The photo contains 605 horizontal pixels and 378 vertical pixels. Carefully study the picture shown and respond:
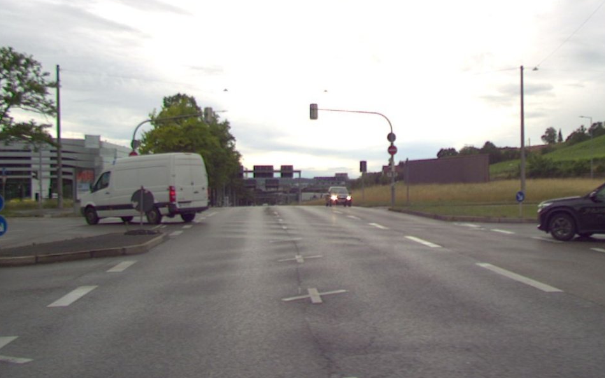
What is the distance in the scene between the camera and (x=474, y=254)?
12404 mm

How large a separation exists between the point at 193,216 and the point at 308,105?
17.5 meters

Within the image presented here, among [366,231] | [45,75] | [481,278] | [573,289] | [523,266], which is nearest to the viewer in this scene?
[573,289]

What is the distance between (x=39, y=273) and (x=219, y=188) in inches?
536

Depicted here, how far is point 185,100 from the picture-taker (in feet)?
221

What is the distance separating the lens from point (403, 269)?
1039 cm

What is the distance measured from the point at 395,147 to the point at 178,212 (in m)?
17.7

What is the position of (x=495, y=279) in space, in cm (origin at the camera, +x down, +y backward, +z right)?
(130, -918, 287)

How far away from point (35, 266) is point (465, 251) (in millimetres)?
8371

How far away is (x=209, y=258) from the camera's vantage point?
12771mm

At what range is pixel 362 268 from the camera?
10504 millimetres

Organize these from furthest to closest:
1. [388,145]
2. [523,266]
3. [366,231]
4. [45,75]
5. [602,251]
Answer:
1. [45,75]
2. [388,145]
3. [366,231]
4. [602,251]
5. [523,266]

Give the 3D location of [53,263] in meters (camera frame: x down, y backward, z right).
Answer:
(1.40, -12.74, -4.74)

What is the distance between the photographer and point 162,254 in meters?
13.5

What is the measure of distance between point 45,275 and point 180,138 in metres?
55.4

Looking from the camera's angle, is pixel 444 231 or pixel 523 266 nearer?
pixel 523 266

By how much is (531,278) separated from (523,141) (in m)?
48.1

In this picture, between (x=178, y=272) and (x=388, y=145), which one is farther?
(x=388, y=145)

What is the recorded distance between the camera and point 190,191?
932 inches

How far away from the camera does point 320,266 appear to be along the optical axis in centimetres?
1078

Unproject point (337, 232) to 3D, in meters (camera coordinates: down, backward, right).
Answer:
(1.23, -18.34, 1.05)

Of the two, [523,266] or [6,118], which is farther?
[6,118]

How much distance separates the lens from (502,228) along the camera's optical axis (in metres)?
20.2
